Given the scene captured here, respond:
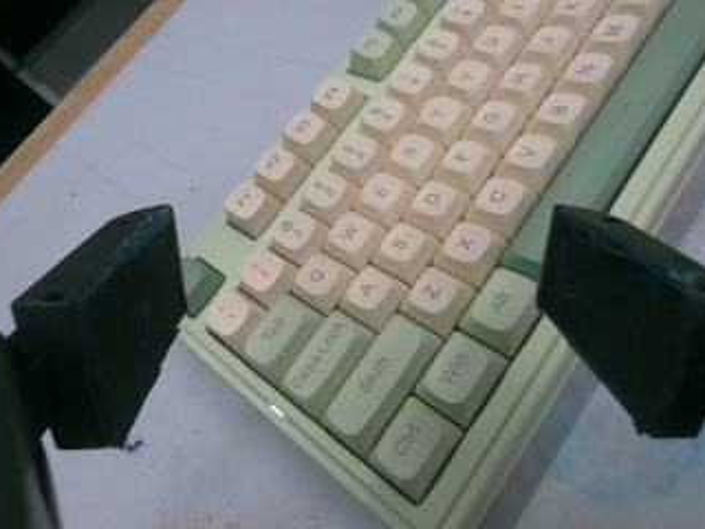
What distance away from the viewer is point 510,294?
0.452 feet

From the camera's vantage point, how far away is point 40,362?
67 mm

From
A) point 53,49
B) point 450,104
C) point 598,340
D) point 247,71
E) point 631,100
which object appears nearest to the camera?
point 598,340

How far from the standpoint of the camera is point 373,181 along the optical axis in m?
0.173

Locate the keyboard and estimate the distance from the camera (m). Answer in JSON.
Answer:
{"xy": [443, 142], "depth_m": 0.175}

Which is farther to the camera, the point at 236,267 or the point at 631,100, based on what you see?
the point at 236,267

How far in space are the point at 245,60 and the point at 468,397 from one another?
264mm

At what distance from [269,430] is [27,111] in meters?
1.629

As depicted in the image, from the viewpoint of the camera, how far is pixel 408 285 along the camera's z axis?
6.16 inches

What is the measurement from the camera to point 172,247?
96 millimetres

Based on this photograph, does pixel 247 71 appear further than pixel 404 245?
Yes

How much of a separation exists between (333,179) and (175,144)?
6.29 inches

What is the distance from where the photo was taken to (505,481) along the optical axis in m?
0.138

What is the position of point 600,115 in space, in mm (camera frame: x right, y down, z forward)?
(80, -48, 156)

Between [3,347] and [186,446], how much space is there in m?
0.137

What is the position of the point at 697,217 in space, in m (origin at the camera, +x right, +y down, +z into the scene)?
(0.111, -0.015, 0.156)

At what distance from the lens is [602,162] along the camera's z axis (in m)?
0.147

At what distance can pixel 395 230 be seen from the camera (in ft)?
0.529
